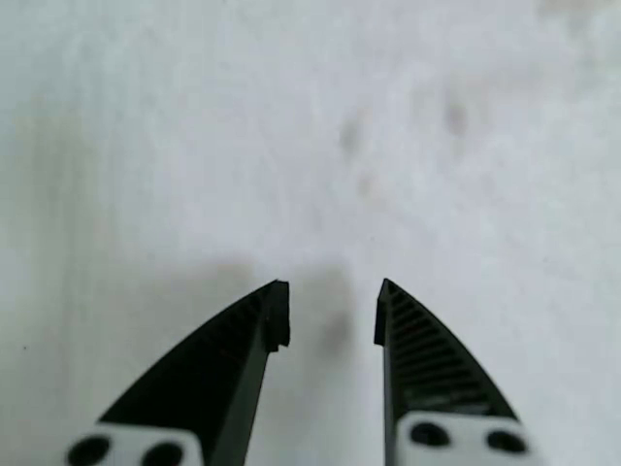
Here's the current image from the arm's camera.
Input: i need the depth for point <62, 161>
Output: From where the picture was taken, point <62, 161> is about 15.6 cm away.
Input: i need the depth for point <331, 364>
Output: From where the picture was taken, point <331, 364> is about 13.6 cm away.
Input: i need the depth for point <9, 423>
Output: From where the picture was taken, point <9, 423> is about 15.0 cm away.
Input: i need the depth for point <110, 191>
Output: From where the picture was taken, point <110, 191> is about 15.2 cm away.
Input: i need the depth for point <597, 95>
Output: From where the picture was taken, point <597, 95> is about 14.4 cm away.
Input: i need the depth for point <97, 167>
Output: From where the picture was taken, point <97, 167> is about 15.4 cm away.
